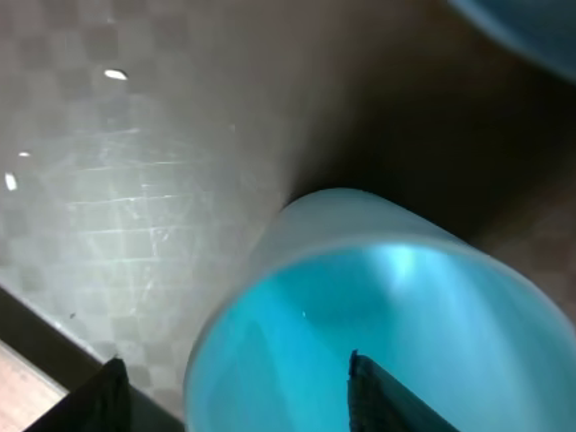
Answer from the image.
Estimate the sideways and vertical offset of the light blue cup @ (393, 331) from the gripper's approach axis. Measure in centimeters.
The gripper should go 5.9 centimeters to the right and 2.4 centimeters down.

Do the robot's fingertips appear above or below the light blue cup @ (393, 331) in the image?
The robot's fingertips appear below the light blue cup @ (393, 331) in the image.

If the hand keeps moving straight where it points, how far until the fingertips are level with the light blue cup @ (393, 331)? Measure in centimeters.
5.6 centimeters more.

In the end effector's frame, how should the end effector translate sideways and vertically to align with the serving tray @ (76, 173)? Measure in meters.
To center the serving tray @ (76, 173) on the tool axis, the gripper moves 0.060 meters to the left and 0.025 meters up.

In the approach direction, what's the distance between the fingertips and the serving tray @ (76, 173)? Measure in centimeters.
Looks like 8.8 centimeters.

